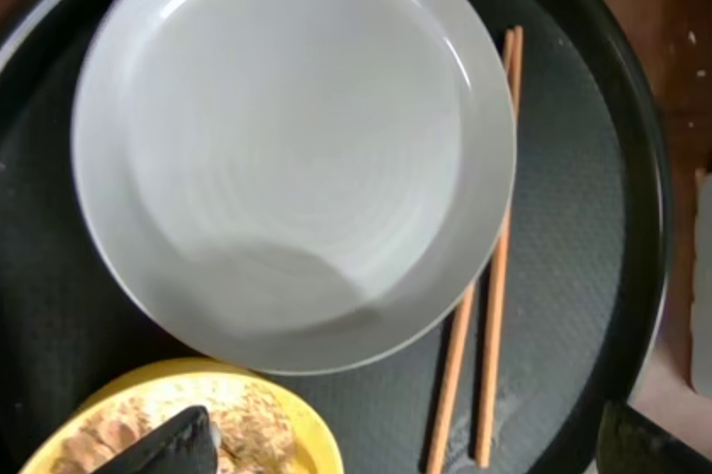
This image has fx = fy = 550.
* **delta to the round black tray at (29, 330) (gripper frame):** Left by 5.7 inches; down by 2.0 inches; forward by 4.0 inches.
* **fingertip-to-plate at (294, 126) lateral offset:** Left by 2.0 inches.
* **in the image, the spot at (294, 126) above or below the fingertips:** Above.
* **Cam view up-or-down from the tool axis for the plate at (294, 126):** Up.
